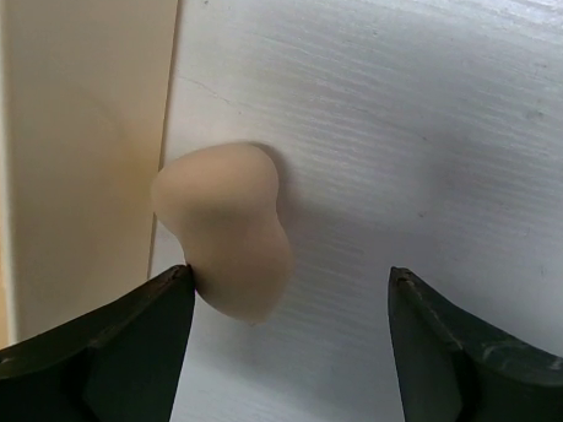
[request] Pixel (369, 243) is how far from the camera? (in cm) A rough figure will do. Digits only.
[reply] 16
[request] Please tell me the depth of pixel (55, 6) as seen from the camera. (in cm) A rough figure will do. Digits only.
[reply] 10
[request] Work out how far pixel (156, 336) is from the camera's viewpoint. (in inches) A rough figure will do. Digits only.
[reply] 5
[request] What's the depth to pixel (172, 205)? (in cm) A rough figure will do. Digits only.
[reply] 16
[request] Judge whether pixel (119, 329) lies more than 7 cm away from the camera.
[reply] Yes
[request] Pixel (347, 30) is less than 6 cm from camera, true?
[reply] No
